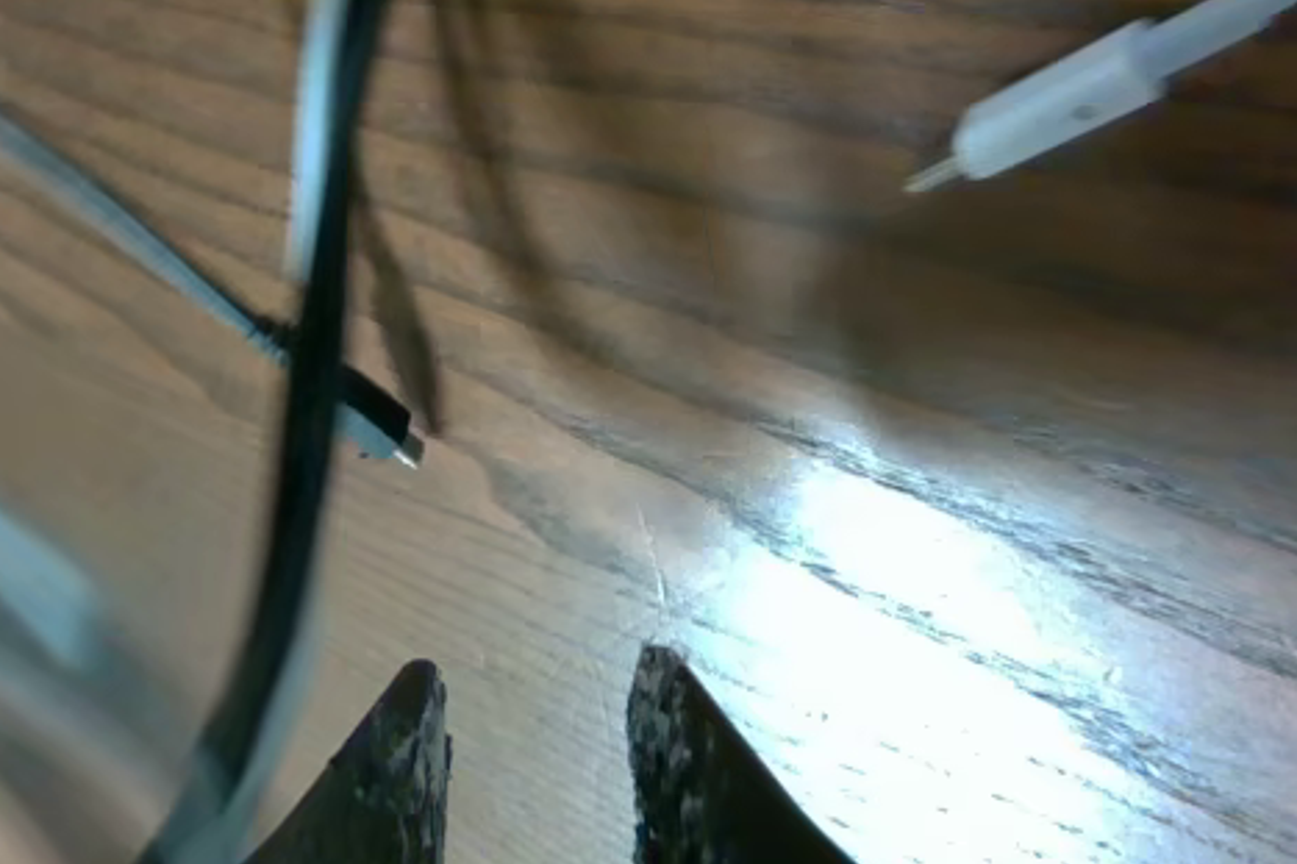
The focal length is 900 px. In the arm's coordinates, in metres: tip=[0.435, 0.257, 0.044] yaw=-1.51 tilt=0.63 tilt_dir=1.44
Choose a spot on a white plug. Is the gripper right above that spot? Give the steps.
White plug: at (1101, 81)
Where the gripper would land: (722, 567)
Error right in the image ≈ 0.038 m
Error up in the image ≈ 0.068 m
Image right, in the arm's axes = (cos(yaw), sin(yaw)) = (cos(-1.51), sin(-1.51)) = (0.061, -0.998)
Image up, in the arm's axes = (-sin(yaw), cos(yaw)) = (0.998, 0.061)
Move = error right × image right + error up × image up = 0.038 × (0.061, -0.998) + 0.068 × (0.998, 0.061) = (0.070, -0.034) m
Target = tip + move = (0.435, 0.257) + (0.070, -0.034) = (0.505, 0.223) m
Distance to move = √(0.070² + (-0.034)²) = 0.078 m
Lined up (within 0.02 m)? 0.078 ≥ 0.02, so no
